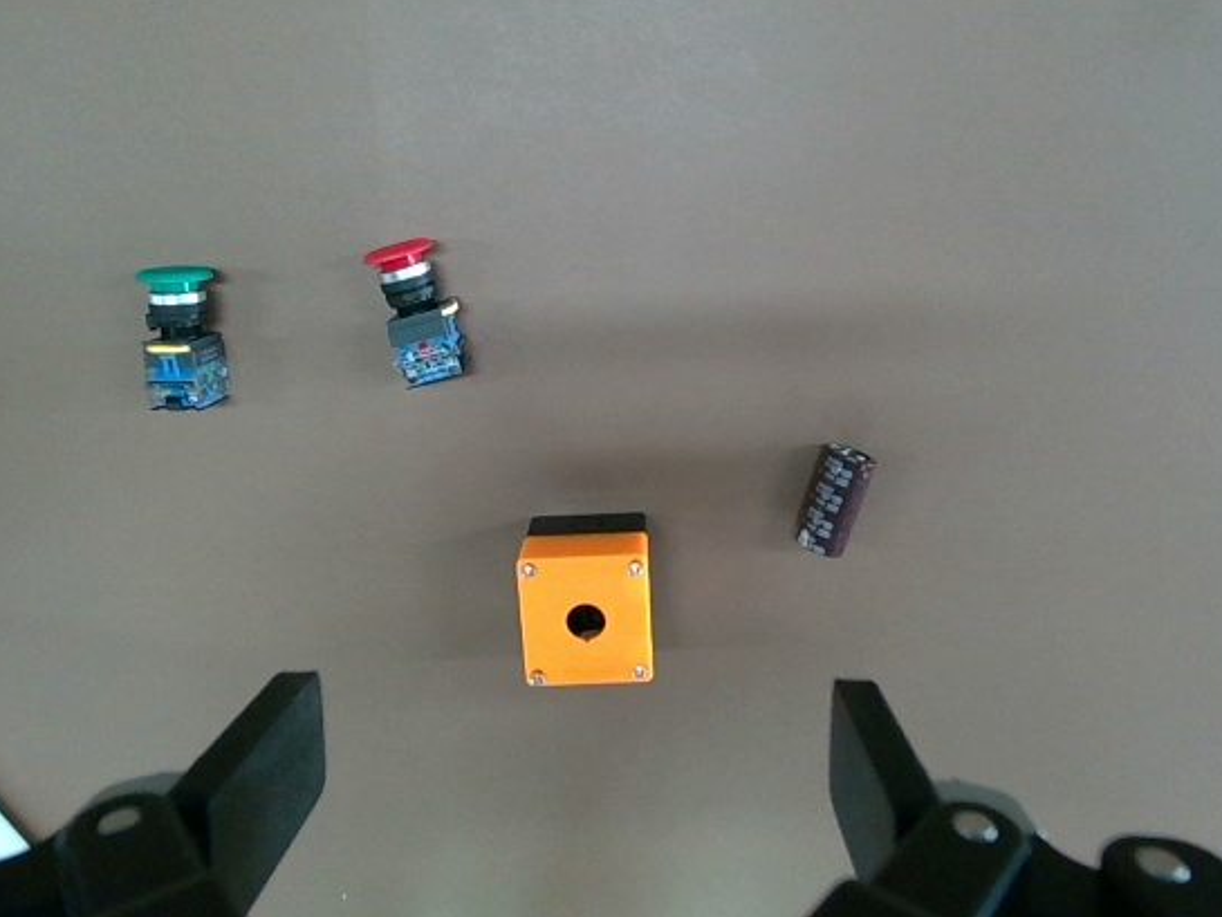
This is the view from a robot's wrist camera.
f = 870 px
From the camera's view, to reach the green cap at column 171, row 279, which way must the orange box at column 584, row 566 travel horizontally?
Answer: left
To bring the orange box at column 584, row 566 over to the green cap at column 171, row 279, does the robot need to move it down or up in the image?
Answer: up
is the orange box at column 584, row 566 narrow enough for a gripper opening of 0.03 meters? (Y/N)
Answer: N.
